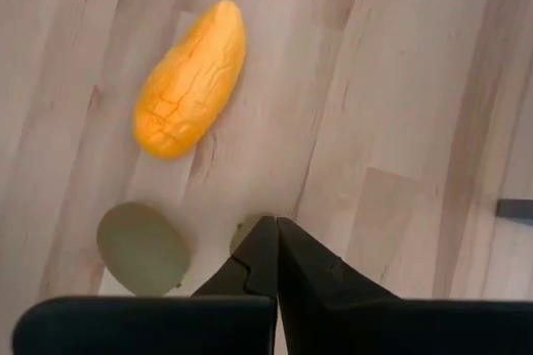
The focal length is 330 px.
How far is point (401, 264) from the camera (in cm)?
27.2
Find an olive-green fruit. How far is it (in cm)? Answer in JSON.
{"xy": [142, 248], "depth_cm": 22.5}
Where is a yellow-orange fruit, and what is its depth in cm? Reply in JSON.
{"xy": [193, 78], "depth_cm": 21.9}
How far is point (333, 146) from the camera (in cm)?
27.2
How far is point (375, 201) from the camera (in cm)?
27.2
